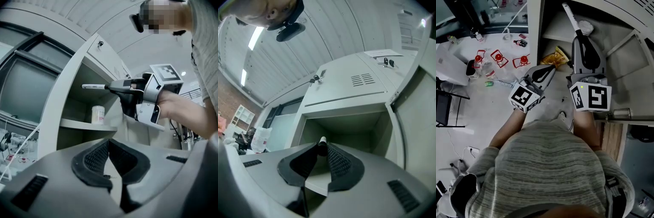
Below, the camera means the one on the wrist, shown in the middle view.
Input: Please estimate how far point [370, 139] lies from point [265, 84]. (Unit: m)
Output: About 3.376 m.
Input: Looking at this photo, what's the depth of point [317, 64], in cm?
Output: 138.0 cm from the camera.
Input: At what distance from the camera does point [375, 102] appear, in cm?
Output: Its depth is about 12.9 cm.
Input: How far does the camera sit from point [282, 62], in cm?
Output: Estimated at 126.5 cm.
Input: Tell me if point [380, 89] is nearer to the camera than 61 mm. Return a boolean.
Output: False
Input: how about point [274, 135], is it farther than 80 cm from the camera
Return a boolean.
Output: True
